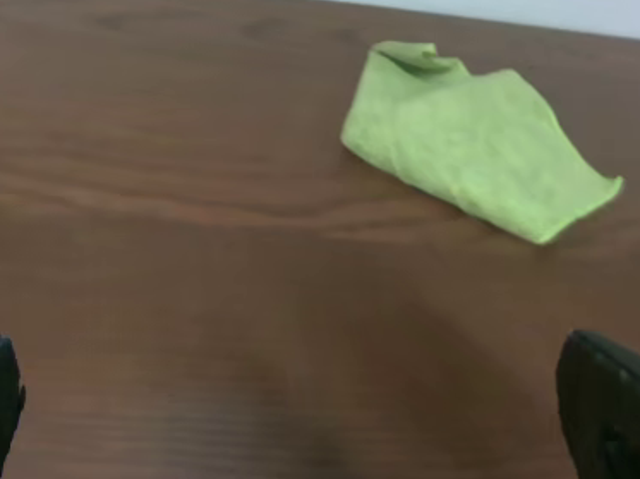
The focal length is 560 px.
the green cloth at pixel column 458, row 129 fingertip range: 33.4 centimeters
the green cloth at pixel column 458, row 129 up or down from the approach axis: down
